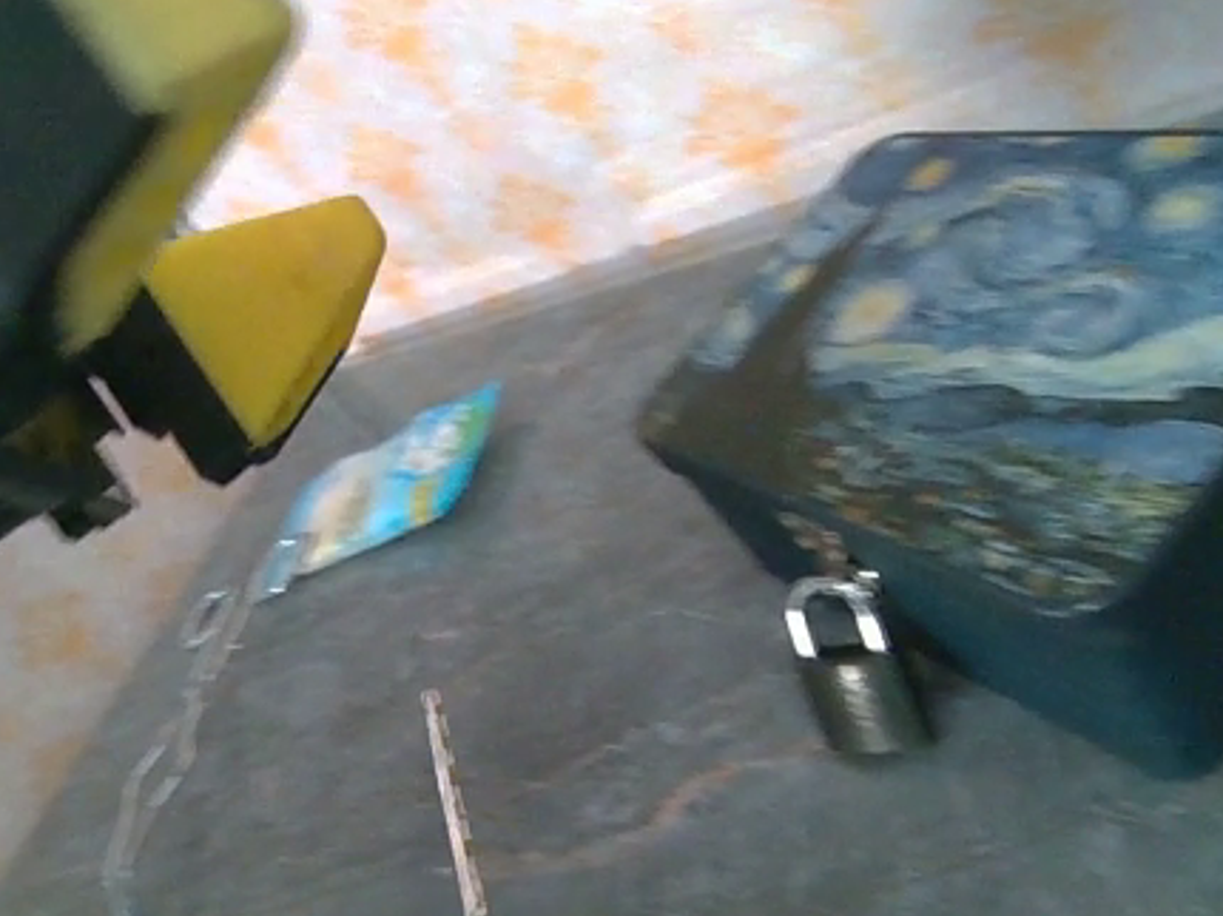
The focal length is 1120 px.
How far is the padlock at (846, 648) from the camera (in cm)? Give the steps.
True size ≈ 5.4 cm
Edge pixels: (821, 578), (887, 757)
Size in the image = √((887 - 821)² + (757 - 578)²) = 191 px
Depth = focal length · true size / size in the image = 1120 · 5.4 / 191 = 31.7 cm
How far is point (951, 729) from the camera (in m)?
0.298
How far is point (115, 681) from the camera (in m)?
0.759
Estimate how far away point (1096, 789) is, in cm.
26.4
